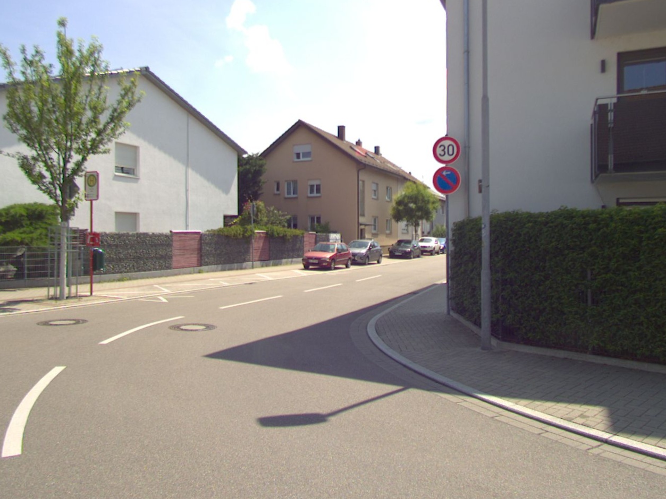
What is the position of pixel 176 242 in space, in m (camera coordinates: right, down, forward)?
(-6.38, -0.28, 21.45)

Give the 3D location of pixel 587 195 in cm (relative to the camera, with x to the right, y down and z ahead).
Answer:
(502, -104, 1056)

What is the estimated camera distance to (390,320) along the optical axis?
11123 millimetres

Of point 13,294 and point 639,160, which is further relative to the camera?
point 13,294

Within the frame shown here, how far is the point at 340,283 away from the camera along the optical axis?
20011 mm

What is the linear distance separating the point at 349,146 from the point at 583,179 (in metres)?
39.1

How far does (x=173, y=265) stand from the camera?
69.8ft

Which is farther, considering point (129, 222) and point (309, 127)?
point (309, 127)

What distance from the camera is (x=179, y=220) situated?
25660mm

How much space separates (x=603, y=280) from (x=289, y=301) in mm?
8944

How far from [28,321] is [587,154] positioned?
1123 centimetres

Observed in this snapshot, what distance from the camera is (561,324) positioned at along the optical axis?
7259 millimetres

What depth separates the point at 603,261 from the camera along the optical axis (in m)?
6.88

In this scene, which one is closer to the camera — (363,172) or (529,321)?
(529,321)

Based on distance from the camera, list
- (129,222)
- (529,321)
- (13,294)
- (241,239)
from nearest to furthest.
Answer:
1. (529,321)
2. (13,294)
3. (129,222)
4. (241,239)

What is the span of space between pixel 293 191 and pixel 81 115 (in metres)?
30.6

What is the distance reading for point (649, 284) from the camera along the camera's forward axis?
21.2 ft

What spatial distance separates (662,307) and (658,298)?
0.12 m

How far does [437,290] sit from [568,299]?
34.6ft

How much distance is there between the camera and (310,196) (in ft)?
137

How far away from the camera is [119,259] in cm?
1872

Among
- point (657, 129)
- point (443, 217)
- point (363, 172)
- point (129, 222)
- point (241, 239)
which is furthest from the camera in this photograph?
point (443, 217)

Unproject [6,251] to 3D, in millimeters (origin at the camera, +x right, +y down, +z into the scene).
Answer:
(-9860, 66, 15828)
